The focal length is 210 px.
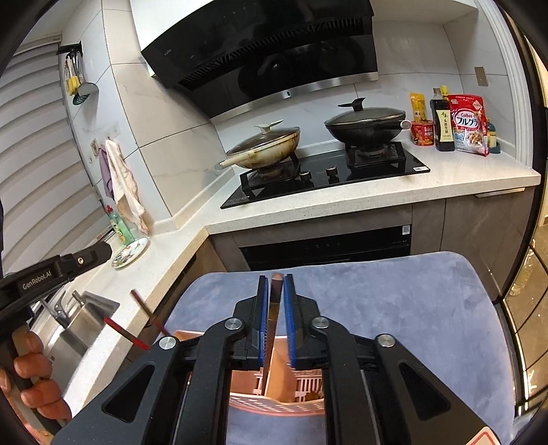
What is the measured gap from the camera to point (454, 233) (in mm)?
516

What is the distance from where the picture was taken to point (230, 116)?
0.993 meters

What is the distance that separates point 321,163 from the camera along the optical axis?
865mm

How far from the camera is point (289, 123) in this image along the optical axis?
39.44 inches

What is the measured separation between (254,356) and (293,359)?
1.3cm

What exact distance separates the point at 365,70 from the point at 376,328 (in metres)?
0.990

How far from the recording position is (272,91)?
848 mm

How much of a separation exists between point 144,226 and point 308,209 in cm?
67.4

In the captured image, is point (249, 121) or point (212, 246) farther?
point (249, 121)

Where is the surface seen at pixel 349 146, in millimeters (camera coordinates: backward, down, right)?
(-829, -362, 320)

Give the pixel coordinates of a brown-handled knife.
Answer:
(276, 288)

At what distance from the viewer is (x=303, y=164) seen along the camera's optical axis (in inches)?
36.59

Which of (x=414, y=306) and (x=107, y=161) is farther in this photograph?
(x=107, y=161)

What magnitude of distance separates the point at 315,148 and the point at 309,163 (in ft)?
0.572

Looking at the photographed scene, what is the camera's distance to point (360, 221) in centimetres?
58.4

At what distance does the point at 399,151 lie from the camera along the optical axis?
2.092 feet

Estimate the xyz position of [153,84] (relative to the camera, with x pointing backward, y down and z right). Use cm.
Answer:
(-64.1, -63.3, -52.9)
